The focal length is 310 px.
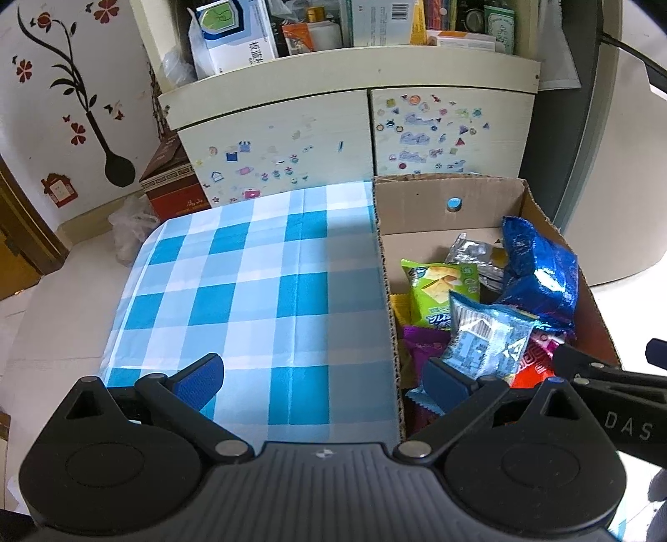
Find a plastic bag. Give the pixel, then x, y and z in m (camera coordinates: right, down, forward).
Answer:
[129, 234], at (-0.555, -0.149, 0.752)

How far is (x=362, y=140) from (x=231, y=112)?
18.0cm

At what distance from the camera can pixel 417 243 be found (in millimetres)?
335

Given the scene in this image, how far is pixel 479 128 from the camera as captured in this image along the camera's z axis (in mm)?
372

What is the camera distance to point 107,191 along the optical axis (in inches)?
35.10

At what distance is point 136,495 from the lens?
0.039 meters

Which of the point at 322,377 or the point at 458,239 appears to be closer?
the point at 322,377

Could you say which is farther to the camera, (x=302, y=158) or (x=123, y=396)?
(x=302, y=158)

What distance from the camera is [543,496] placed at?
0.037m

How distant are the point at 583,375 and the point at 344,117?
383 mm

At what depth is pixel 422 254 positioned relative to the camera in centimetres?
32.4

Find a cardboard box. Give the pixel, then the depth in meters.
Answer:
(417, 204), 0.319 meters

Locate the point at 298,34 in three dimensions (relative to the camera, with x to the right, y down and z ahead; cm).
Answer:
(-3.2, -30.9, 28.8)

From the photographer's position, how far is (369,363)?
0.889 feet

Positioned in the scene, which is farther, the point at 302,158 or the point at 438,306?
the point at 302,158

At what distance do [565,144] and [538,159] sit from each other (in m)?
0.092

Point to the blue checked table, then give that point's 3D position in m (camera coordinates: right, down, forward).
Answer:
(250, 292), at (-0.083, 0.007, 0.343)

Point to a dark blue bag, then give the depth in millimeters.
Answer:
[542,279], 179 millimeters

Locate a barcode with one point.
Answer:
[473,320]

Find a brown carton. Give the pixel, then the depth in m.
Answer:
(171,184), 0.596 m

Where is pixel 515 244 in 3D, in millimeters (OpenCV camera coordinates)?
(146, -32, 204)

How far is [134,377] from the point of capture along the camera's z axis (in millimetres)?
296

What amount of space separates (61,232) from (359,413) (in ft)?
4.556
